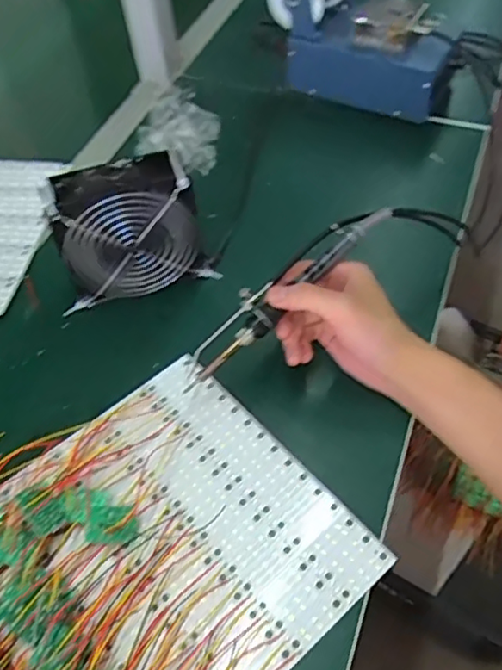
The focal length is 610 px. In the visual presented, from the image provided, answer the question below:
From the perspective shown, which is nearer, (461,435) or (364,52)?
(461,435)

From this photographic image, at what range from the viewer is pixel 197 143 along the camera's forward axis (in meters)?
0.696

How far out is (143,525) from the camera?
43.9cm

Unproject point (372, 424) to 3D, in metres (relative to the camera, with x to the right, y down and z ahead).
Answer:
(0.096, 0.071, 0.476)

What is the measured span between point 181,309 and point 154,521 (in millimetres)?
211

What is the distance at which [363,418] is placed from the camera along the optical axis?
0.480 metres

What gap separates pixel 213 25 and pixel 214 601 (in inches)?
39.39

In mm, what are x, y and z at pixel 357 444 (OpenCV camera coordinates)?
(83, 85, 466)

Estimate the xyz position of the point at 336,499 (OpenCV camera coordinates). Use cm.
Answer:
(6.2, 12.0, 43.7)

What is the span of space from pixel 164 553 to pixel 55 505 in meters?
0.084

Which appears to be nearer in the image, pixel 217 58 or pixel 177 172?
pixel 177 172

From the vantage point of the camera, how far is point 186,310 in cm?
58.1

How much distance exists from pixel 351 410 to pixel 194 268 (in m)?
0.199

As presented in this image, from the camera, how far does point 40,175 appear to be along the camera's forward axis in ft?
2.291

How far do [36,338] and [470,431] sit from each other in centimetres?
37.7

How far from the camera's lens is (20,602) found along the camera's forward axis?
15.26 inches

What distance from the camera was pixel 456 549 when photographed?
44.93 inches

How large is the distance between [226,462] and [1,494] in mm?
168

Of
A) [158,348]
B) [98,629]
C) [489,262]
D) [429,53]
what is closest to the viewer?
[98,629]

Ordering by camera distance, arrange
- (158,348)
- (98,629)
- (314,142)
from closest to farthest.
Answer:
1. (98,629)
2. (158,348)
3. (314,142)

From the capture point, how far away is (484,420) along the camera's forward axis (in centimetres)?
41.8

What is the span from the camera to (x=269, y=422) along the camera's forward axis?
48.0 cm
